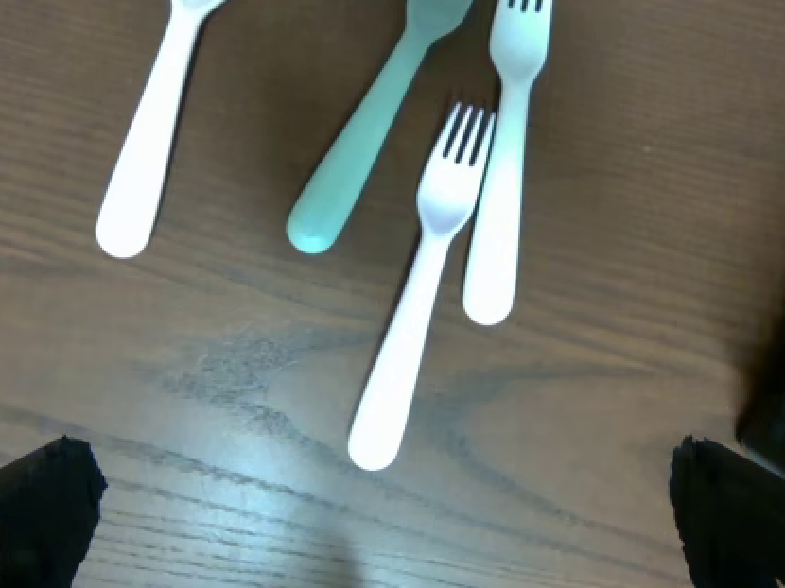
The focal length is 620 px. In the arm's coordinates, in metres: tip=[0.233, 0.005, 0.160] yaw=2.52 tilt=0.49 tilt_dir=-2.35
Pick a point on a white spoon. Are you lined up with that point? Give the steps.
White spoon: at (129, 216)
Going straight down, the gripper lands at: (342, 342)
Error right in the image ≈ -0.090 m
Error up in the image ≈ 0.054 m
Image right, in the arm's axes = (cos(yaw), sin(yaw)) = (cos(2.52), sin(2.52)) = (-0.813, 0.582)
Image up, in the arm's axes = (-sin(yaw), cos(yaw)) = (-0.582, -0.813)
Move = error right * image right + error up * image up = -0.090 * (-0.813, 0.582) + 0.054 * (-0.582, -0.813) = (0.042, -0.096) m
Target = tip + move = (0.233, 0.005) + (0.042, -0.096) = (0.275, -0.091) m
Distance to move = sqrt(0.042^2 + (-0.096)^2) = 0.105 m
Lined up (within 0.02 m)? 0.105 >= 0.02, so no
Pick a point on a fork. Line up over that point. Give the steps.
Fork: at (447, 191)
Going straight down, the gripper lands at: (342, 342)
Error right in the image ≈ 0.045 m
Error up in the image ≈ 0.066 m
Image right, in the arm's axes = (cos(yaw), sin(yaw)) = (cos(2.52), sin(2.52)) = (-0.813, 0.582)
Image up, in the arm's axes = (-sin(yaw), cos(yaw)) = (-0.582, -0.813)
Move = error right * image right + error up * image up = 0.045 * (-0.813, 0.582) + 0.066 * (-0.582, -0.813) = (-0.075, -0.027) m
Target = tip + move = (0.233, 0.005) + (-0.075, -0.027) = (0.158, -0.022) m
Distance to move = sqrt((-0.075)^2 + (-0.027)^2) = 0.080 m
Lined up to begin with (within 0.02 m)? 0.080 >= 0.02, so no
